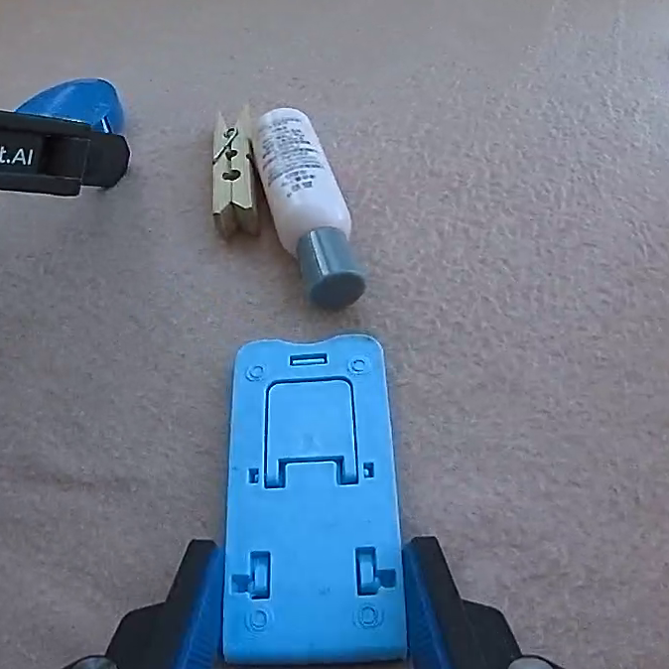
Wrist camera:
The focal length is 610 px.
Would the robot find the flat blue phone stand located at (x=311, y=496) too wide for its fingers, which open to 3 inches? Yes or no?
No.

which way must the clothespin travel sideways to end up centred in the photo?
right

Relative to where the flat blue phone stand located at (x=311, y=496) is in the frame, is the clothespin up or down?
up

